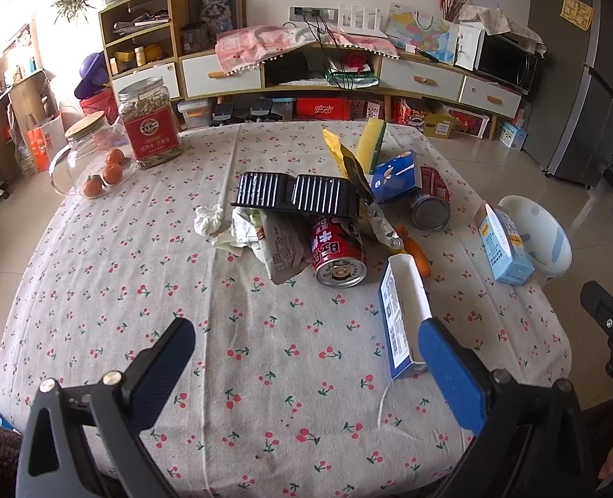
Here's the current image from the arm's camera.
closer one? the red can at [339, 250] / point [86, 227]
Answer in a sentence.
When the red can at [339, 250] and point [86, 227] are compared by distance to the camera, the closer is the red can at [339, 250].

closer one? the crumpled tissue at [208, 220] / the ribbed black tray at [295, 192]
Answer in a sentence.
When the crumpled tissue at [208, 220] and the ribbed black tray at [295, 192] are compared by distance to the camera, the closer is the ribbed black tray.

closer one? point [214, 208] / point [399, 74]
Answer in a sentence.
When point [214, 208] and point [399, 74] are compared by distance to the camera, the closer is point [214, 208].

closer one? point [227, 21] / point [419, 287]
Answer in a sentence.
When point [227, 21] and point [419, 287] are compared by distance to the camera, the closer is point [419, 287].

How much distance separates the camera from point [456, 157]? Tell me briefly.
The camera depth at point [456, 157] is 109.7 centimeters.

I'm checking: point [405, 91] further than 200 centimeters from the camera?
nope

